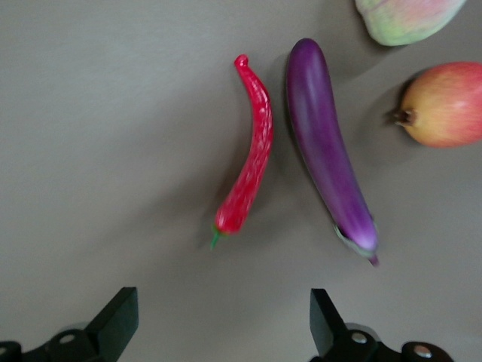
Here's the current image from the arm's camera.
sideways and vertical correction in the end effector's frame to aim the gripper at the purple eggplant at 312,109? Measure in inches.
right: 2.6; up: 4.6
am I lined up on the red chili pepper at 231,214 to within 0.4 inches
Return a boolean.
False
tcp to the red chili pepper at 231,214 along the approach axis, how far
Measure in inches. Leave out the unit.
4.4
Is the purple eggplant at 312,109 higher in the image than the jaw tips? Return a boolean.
True
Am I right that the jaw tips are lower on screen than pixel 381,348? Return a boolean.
False
